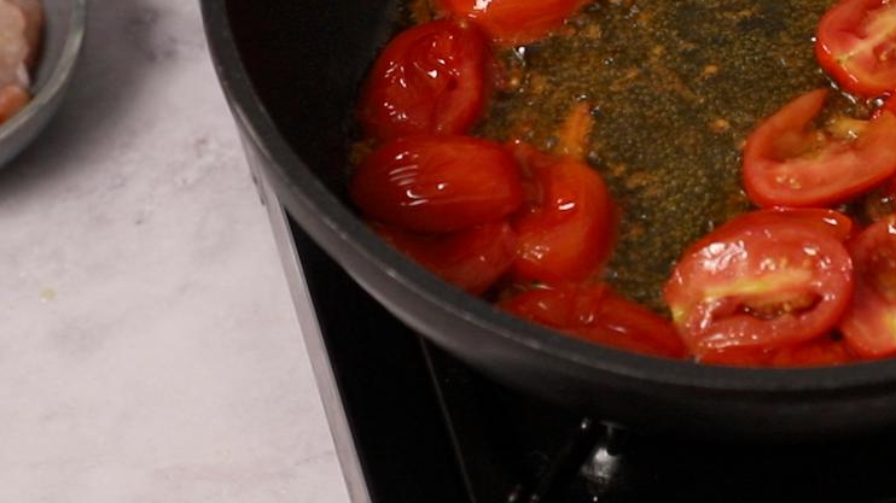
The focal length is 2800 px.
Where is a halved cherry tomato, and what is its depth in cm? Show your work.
Pixel: (760, 285)
Endpoints: (670, 308), (851, 262)
Size in pixels = sqrt((851 - 670)^2 + (308 - 262)^2) = 187 px
Real size: about 4.8 cm
Depth = focal length * real size / size in pixels = 2800 * 4.8 / 187 = 71.9 cm
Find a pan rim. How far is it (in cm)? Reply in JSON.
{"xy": [686, 372], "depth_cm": 62.1}
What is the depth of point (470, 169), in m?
0.735
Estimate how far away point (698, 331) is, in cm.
71.3
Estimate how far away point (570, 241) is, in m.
0.731
